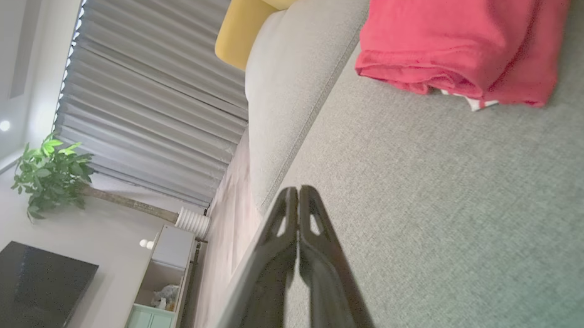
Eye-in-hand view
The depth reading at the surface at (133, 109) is 3.57 meters.
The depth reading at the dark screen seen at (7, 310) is 1.98 meters.
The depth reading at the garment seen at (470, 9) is 0.15 meters.
